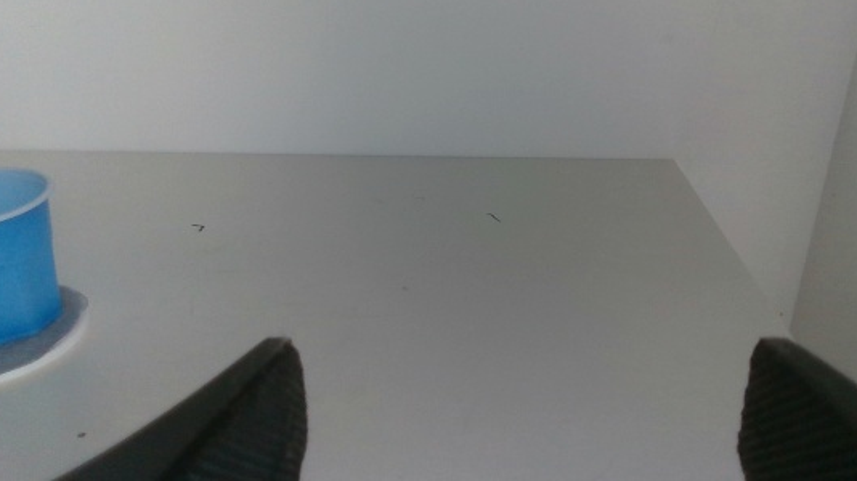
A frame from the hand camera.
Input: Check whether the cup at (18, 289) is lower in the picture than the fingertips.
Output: Nope.
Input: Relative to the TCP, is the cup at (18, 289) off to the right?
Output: Nope.
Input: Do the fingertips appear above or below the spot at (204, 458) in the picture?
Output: Above.
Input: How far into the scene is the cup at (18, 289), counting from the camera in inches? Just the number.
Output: 15.3
